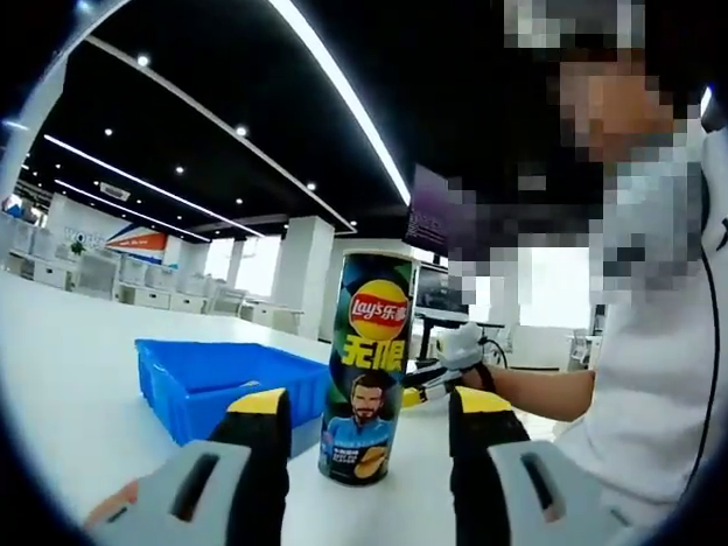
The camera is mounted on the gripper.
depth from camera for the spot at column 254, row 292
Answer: Roughly 538.8 centimetres from the viewpoint.
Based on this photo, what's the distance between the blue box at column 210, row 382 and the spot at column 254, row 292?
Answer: Best guess: 562.3 centimetres.
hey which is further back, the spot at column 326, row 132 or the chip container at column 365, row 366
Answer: The spot at column 326, row 132 is further.
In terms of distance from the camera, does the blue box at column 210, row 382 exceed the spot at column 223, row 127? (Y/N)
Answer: N.
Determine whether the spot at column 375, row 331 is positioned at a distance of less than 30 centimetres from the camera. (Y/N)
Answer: Y.
